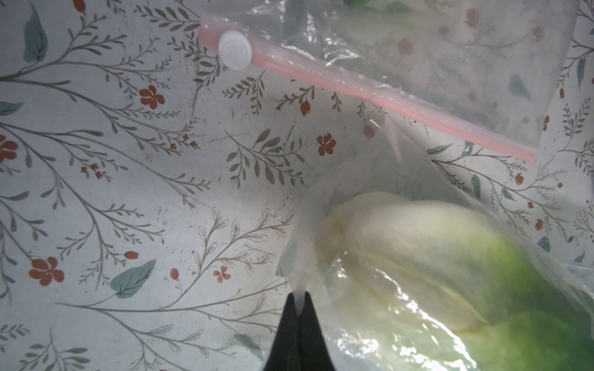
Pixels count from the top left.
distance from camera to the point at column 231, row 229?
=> 159mm, roughly.
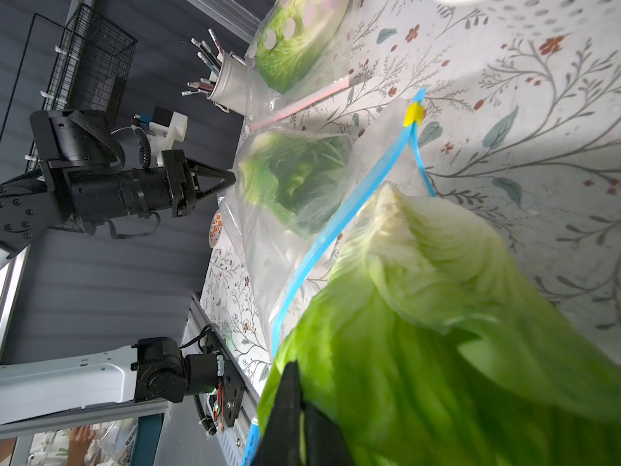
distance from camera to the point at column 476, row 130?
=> 216mm, roughly.
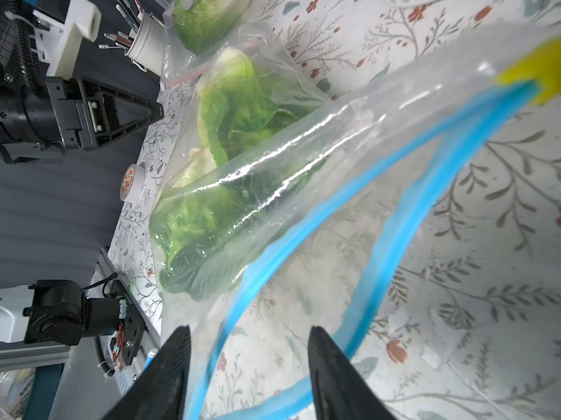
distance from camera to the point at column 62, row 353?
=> 576mm, roughly.
